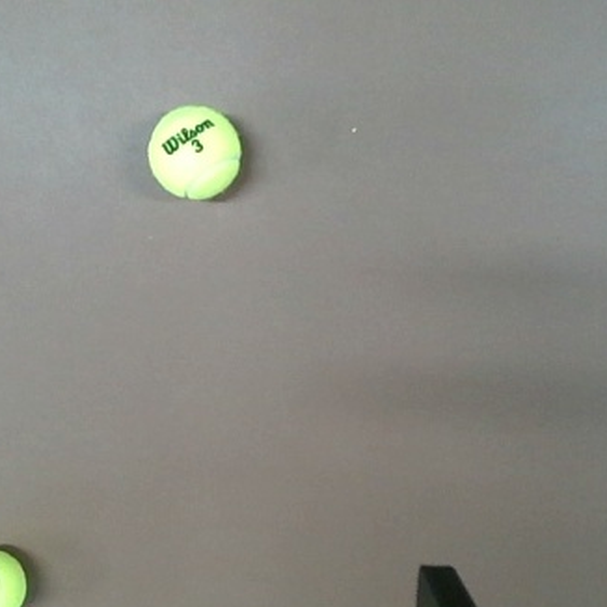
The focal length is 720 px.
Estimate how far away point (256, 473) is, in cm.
62.7
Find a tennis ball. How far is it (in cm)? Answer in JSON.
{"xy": [196, 140], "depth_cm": 51.5}
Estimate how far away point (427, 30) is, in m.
0.541
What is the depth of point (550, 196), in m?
0.561
